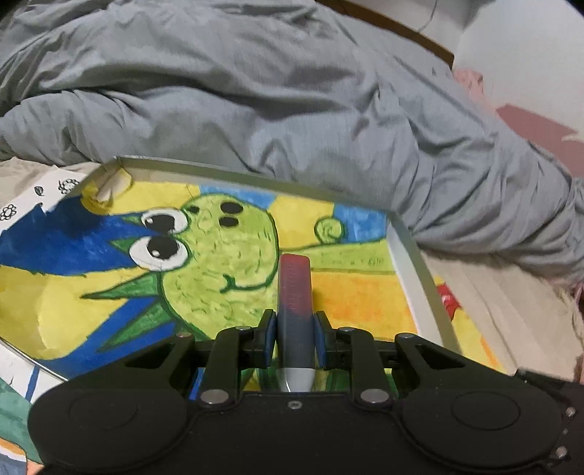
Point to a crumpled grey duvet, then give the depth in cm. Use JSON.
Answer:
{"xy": [292, 91], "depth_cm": 30.7}

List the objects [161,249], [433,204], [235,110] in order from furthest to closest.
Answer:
[433,204], [235,110], [161,249]

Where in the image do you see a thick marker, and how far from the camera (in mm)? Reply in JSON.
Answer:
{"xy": [293, 304], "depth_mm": 156}

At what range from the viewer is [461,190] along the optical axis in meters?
0.312

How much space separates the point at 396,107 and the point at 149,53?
0.364 metres

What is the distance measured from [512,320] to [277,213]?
33.9cm

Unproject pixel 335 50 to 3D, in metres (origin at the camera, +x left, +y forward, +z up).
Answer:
(-0.065, 0.343, 0.316)

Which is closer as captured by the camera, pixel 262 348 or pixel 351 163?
pixel 262 348

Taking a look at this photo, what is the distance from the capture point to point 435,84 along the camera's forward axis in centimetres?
39.4

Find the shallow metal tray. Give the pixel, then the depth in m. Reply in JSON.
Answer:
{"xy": [420, 262], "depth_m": 0.256}

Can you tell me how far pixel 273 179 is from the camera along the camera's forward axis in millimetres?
304

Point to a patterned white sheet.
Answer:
[33,196]

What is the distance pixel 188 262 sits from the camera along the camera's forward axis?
0.721 feet

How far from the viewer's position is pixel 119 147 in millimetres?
271

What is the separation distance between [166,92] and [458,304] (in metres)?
0.436

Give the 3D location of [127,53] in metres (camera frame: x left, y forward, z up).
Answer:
(0.230, 0.246, 0.269)

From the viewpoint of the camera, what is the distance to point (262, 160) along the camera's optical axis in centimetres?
29.9

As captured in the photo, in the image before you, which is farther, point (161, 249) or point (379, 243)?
point (379, 243)

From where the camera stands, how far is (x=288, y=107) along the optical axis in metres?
0.312

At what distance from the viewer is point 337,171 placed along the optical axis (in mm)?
304

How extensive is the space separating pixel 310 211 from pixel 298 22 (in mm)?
346
